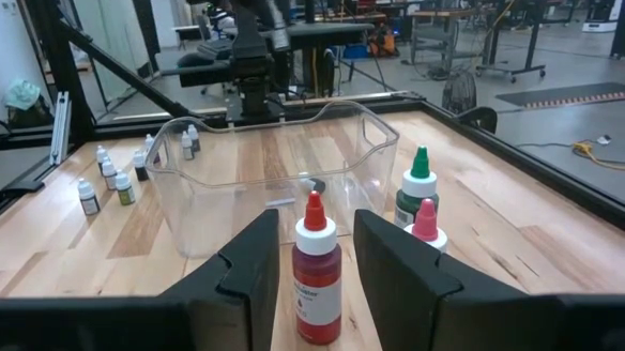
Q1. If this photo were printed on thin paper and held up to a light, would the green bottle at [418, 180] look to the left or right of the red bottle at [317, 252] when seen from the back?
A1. left

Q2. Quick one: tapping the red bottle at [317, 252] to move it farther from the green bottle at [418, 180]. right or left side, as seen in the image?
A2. right

